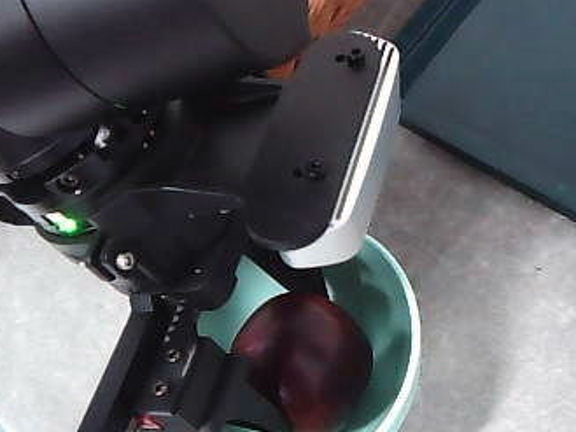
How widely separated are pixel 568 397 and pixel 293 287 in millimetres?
126

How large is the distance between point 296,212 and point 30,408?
0.288 metres

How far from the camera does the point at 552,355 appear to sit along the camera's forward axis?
1.090 feet

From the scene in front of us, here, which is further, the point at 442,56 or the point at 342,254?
the point at 442,56

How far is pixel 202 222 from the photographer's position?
23.4cm

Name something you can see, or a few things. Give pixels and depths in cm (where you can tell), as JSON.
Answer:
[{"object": "plum", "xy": [305, 364], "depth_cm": 28.9}, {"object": "bowl", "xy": [401, 383]}]

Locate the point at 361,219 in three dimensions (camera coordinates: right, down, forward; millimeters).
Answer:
(18, 1, 190)

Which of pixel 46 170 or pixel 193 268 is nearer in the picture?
pixel 46 170

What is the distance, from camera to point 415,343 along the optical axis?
274mm

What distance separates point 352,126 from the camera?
0.196m

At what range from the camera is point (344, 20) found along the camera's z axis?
457 millimetres

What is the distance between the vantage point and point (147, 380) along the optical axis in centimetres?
25.2

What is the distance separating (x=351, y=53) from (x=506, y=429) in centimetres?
19.2

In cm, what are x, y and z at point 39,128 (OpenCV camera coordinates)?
(-5.6, -1.9, 18.1)

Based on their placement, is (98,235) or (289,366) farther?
(289,366)

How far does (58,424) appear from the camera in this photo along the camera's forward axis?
16.06 inches

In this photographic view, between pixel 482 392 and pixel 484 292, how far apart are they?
0.047 m

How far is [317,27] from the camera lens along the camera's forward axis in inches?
16.81
